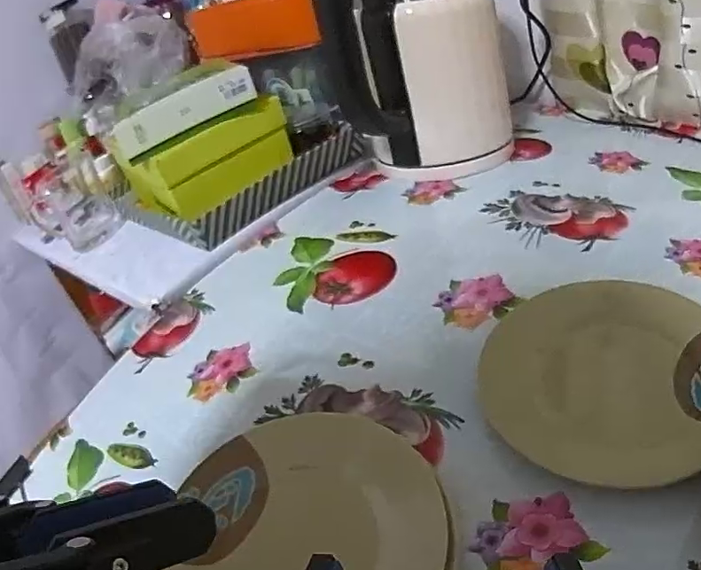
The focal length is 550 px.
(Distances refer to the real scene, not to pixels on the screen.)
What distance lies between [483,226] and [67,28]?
3.167 feet

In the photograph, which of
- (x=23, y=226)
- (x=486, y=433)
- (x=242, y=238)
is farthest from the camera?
(x=23, y=226)

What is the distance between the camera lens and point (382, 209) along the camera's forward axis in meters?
0.494

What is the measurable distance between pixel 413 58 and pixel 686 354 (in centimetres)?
33.3

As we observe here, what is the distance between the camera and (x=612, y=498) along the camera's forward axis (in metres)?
0.214

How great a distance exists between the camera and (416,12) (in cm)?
43.1

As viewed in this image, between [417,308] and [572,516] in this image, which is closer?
[572,516]

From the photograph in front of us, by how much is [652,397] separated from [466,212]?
0.244 metres

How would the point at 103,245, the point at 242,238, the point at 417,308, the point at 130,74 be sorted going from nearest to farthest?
the point at 417,308
the point at 242,238
the point at 103,245
the point at 130,74

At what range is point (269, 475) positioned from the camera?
26.6 centimetres

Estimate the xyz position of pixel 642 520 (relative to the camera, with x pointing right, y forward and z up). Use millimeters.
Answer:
(129, 200, -101)

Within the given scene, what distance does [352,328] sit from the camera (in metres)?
0.368

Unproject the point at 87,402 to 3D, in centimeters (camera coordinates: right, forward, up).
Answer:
(-21.7, 40.2, -8.2)

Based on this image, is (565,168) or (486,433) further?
(565,168)

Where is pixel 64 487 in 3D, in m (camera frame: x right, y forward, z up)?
(-0.212, 0.336, -0.129)

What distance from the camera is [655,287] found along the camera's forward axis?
29.4 cm

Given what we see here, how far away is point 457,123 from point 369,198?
0.108 meters

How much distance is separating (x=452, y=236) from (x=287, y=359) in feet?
0.534

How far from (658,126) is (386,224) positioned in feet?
1.125

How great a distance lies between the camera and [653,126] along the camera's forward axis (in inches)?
20.72

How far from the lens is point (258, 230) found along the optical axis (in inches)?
21.70

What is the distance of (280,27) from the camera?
59.6 centimetres

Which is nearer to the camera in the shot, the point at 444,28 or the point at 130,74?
the point at 444,28
